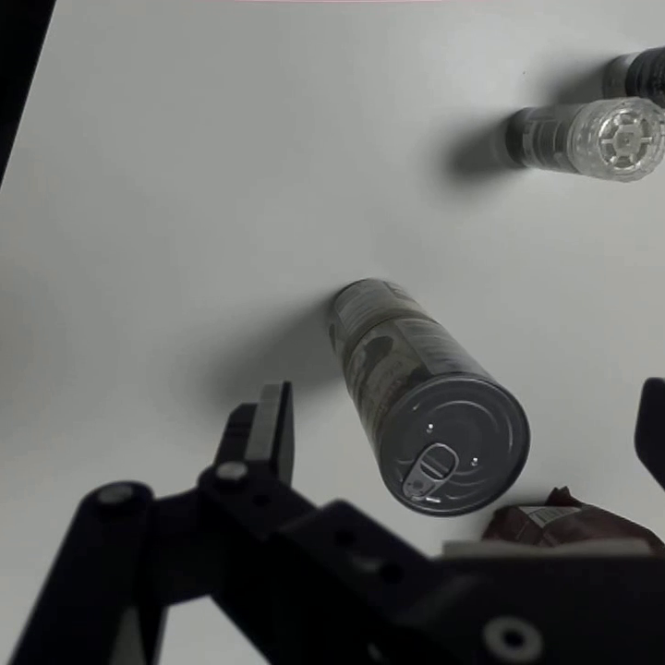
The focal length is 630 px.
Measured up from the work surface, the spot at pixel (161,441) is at 0.0 cm.
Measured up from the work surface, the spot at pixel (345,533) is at 39.0 cm.
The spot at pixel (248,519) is 37.7 cm above the work surface.
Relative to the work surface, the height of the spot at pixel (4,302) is 0.0 cm.
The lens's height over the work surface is 46.7 cm.
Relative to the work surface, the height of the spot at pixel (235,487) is 36.8 cm.
